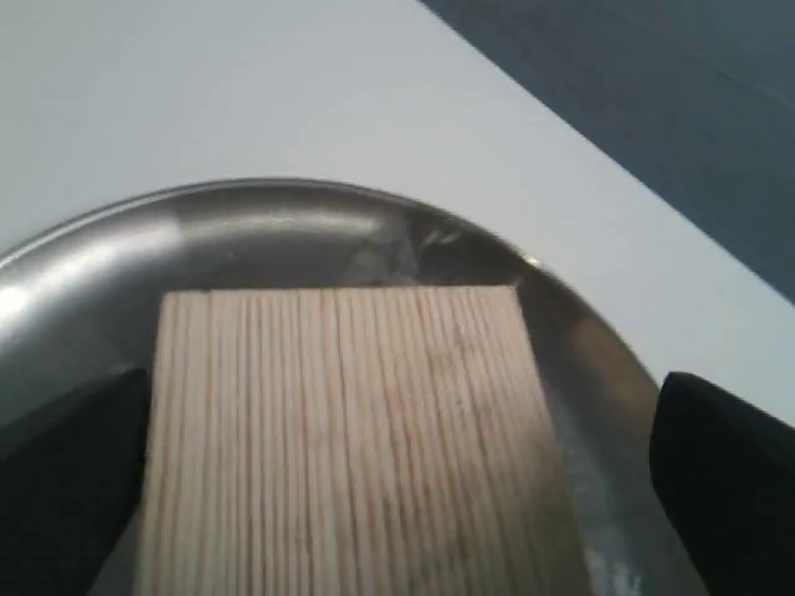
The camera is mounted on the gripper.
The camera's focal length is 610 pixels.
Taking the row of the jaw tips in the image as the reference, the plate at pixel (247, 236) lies above it.
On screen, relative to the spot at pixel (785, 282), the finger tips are lower.
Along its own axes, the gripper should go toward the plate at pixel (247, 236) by 6 cm left and 1 cm up.
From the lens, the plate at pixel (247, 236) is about 23 cm away.
